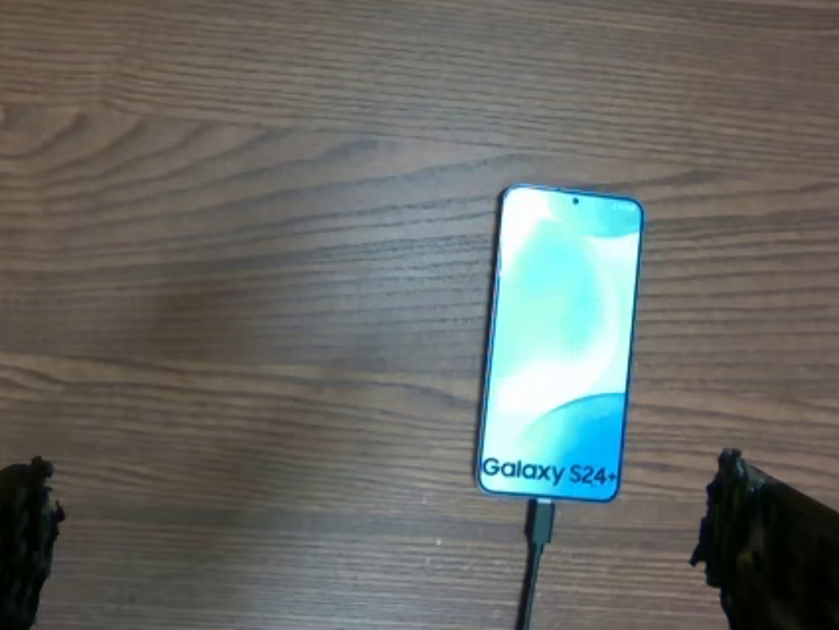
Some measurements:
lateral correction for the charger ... 4 in right
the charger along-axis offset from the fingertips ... 6 in
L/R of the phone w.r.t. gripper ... right
